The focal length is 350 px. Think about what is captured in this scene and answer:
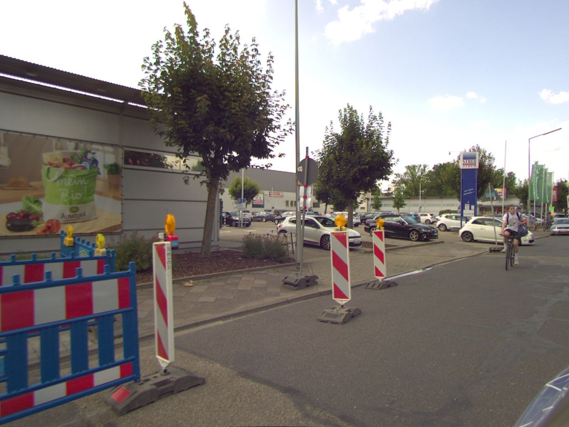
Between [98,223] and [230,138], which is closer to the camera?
[230,138]

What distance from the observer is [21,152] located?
9.48 meters

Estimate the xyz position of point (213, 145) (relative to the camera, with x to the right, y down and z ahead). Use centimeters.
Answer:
(-195, -181, 966)

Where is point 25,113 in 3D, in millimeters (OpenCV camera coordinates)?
(-7228, -2671, 9583)

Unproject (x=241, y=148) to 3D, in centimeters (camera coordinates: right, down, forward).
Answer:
(-117, -170, 960)

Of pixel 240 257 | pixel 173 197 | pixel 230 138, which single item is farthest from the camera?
pixel 173 197

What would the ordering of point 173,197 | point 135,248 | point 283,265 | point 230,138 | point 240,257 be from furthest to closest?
point 173,197 → point 240,257 → point 283,265 → point 230,138 → point 135,248

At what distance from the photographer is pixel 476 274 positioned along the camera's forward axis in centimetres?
923

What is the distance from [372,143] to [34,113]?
12.9 meters

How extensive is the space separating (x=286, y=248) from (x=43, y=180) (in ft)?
23.9

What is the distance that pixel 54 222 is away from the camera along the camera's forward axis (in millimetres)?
10102

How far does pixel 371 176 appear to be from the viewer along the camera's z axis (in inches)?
685

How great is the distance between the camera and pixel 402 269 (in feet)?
34.7

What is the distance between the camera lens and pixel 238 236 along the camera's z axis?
20.7m

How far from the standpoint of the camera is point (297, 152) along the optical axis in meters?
10.0

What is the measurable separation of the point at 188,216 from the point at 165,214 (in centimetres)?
98

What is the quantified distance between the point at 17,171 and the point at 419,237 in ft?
65.0

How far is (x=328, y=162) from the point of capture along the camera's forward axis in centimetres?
1761

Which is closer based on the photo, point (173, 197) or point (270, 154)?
point (270, 154)

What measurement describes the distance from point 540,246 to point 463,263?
8572mm

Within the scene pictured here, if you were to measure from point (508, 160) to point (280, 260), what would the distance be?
2553 cm

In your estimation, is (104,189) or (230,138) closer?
(230,138)

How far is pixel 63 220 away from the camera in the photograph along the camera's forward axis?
10.3 meters
